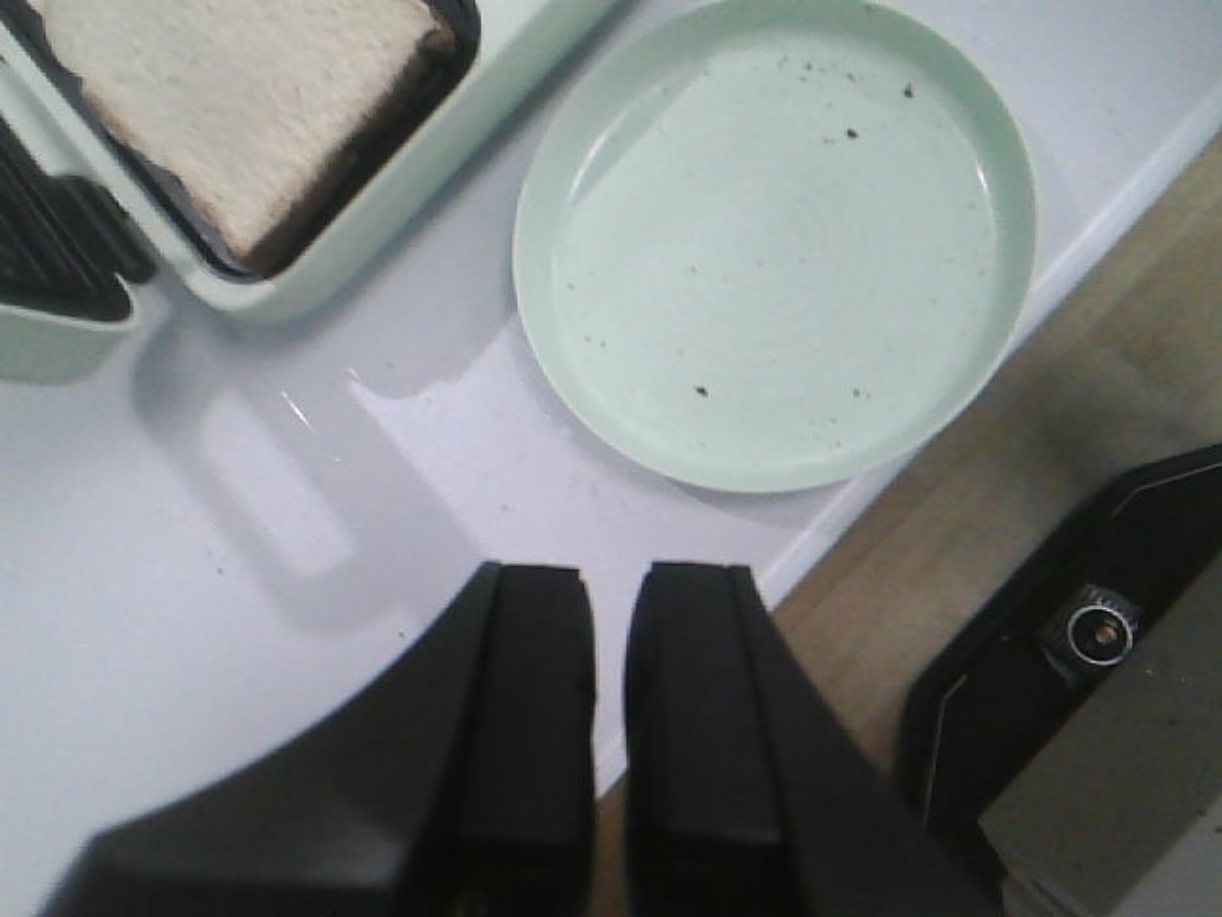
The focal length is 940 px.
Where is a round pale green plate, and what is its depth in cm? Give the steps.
Location: (774, 249)
Opposite edges: (516, 245), (1033, 245)
Apparent size = 1033 - 516 = 517 px
Real size: about 18.3 cm
Distance = focal length * real size / apparent size = 940 * 18.3 / 517 = 33.3 cm
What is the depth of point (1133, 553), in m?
0.854
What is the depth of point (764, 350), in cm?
34.4
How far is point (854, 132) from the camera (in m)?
0.349
